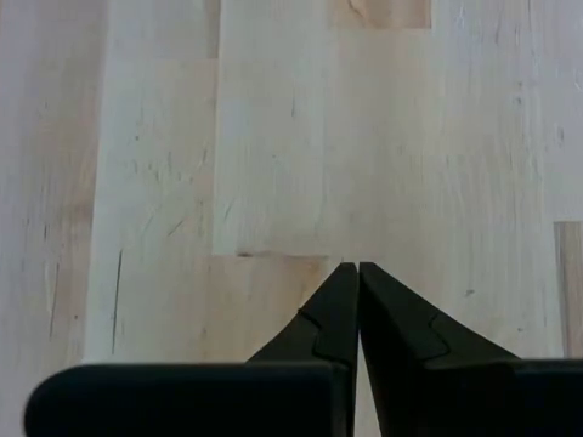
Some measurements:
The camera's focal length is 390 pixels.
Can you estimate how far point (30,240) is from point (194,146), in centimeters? The distance is about 7.1 cm.
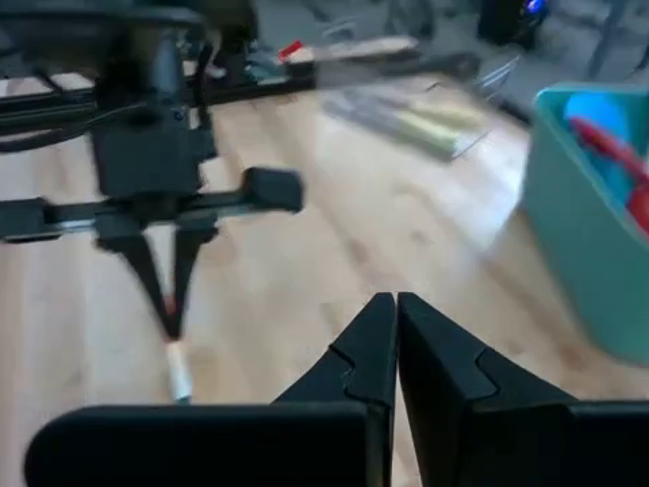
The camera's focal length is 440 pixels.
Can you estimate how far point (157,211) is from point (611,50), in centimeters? The distance is about 412.8 cm.
